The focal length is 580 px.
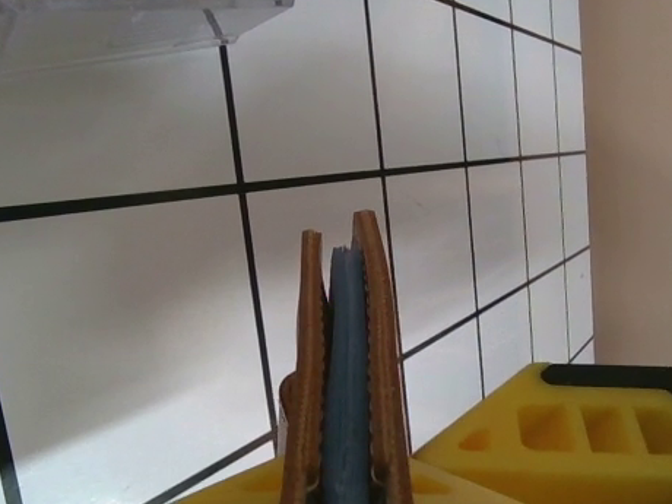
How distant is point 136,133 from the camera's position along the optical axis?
188 mm

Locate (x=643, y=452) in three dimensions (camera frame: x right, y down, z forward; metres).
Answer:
(0.059, 0.038, 0.108)

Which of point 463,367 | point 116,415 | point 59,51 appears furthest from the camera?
point 463,367

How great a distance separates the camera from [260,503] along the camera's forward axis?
0.073 m

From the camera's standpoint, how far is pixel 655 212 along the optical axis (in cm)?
62.0

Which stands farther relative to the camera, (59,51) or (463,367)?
(463,367)

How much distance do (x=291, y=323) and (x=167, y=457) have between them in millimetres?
75

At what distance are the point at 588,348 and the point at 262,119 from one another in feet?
1.683

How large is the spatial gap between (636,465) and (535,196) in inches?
16.03

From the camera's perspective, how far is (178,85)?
20.1 cm

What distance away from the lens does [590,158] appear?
0.642m

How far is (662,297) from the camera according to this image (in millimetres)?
627

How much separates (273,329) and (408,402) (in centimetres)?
11.7

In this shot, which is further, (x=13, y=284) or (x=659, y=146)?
(x=659, y=146)

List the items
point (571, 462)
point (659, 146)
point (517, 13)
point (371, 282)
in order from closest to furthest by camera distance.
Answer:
point (371, 282), point (571, 462), point (517, 13), point (659, 146)

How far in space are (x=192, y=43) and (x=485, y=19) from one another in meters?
0.276

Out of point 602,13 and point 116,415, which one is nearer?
point 116,415

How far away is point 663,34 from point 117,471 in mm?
649

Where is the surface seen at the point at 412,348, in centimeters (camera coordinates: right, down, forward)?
(4.3, 5.4, 32.4)

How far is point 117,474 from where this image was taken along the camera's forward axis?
0.179 meters

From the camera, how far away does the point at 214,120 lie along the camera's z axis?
214 mm

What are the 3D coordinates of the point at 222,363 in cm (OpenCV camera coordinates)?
(-4.2, 4.1, 21.4)

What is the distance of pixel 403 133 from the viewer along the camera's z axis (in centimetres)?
31.9
